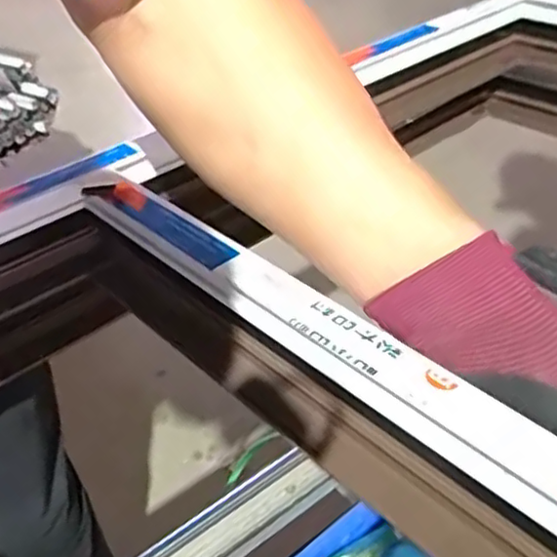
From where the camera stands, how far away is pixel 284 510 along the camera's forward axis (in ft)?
1.927

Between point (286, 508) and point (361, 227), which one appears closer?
point (361, 227)

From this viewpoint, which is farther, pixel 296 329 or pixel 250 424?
pixel 250 424

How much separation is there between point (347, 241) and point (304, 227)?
0.025m

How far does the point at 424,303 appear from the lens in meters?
0.328

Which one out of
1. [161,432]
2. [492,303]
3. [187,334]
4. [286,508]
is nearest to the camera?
[492,303]

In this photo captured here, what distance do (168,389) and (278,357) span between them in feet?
3.959

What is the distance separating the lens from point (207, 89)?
13.26 inches

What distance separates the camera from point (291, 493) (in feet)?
1.955

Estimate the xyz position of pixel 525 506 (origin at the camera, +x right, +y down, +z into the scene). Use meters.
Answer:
(0.106, 0.099, 0.278)

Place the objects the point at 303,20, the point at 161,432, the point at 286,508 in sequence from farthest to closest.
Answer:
the point at 161,432, the point at 286,508, the point at 303,20

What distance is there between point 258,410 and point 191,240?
0.116 meters

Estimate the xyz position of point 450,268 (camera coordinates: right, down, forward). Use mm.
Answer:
(83, -4, 326)

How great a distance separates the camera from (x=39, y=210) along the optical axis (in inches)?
18.25

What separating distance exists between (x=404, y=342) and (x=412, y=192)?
75mm

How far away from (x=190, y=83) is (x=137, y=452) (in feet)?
3.956

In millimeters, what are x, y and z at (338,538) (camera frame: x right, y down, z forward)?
(63, 273, 657)

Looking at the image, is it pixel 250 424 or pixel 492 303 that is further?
pixel 250 424

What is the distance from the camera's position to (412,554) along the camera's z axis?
57.4 cm

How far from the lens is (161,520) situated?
1.292 metres

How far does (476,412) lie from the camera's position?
0.298 m

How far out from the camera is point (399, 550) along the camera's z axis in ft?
1.879

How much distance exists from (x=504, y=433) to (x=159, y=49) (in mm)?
249
